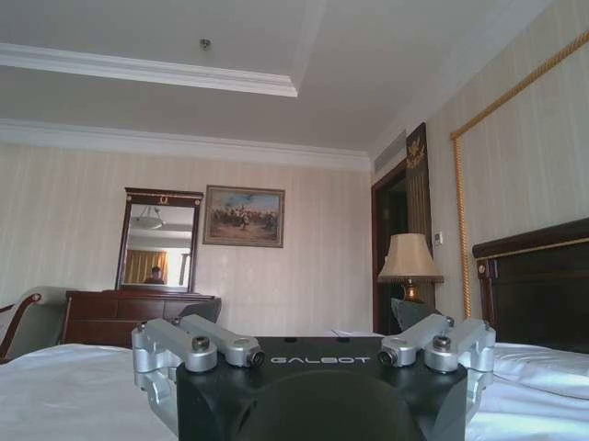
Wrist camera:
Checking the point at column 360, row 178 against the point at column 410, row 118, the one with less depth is the point at column 410, row 118.
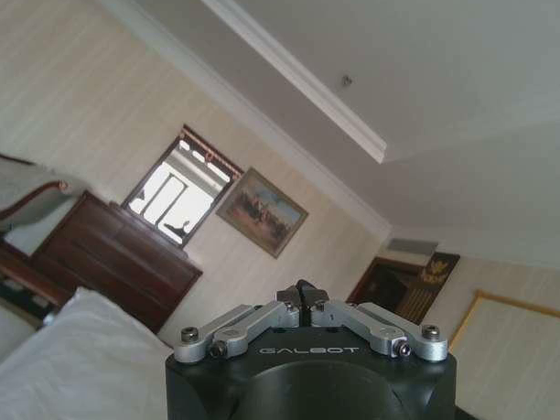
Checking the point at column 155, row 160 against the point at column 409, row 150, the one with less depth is the point at column 409, row 150.
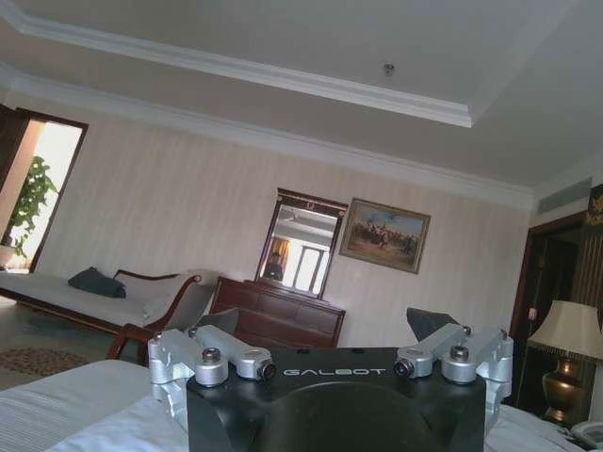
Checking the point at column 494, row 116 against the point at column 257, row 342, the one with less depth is the point at column 494, row 116.
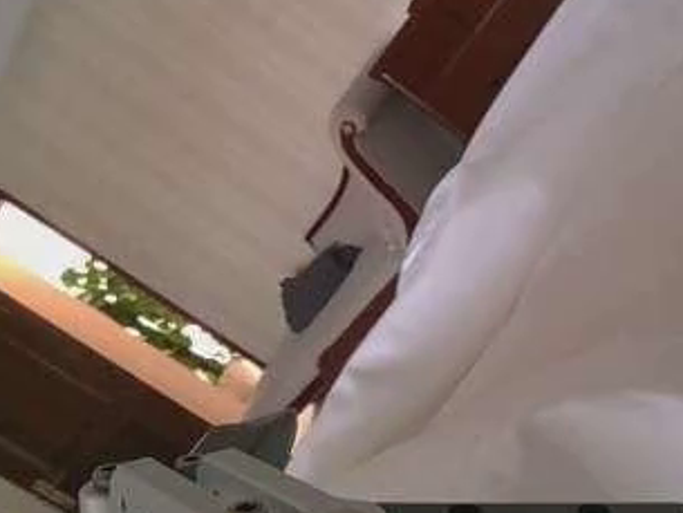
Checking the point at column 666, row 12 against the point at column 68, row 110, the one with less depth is the point at column 666, row 12.
